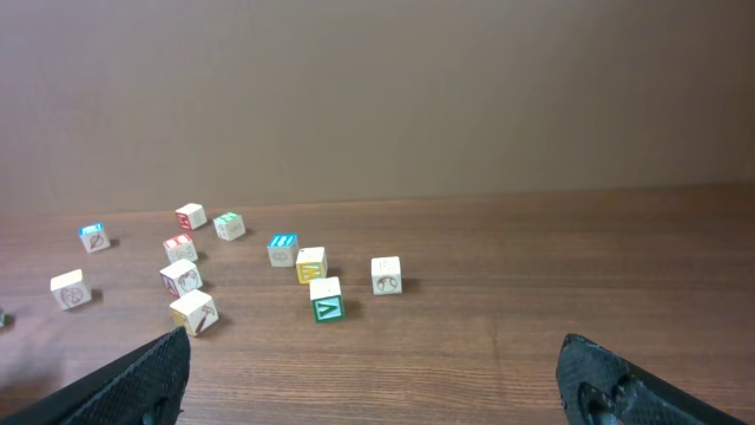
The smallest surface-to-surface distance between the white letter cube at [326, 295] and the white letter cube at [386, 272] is 1.4 in.
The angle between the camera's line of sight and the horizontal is 26°.
